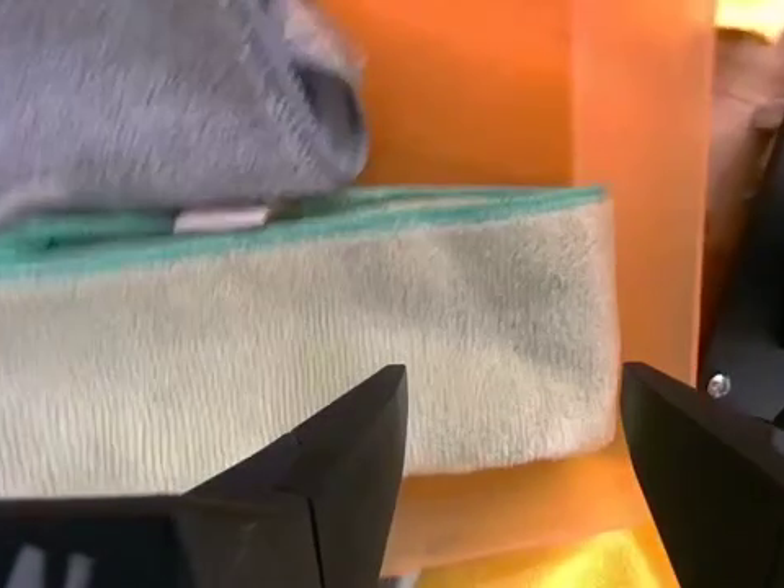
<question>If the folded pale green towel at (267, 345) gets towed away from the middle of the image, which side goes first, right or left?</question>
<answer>left</answer>
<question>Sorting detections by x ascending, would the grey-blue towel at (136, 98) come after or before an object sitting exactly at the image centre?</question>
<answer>before</answer>
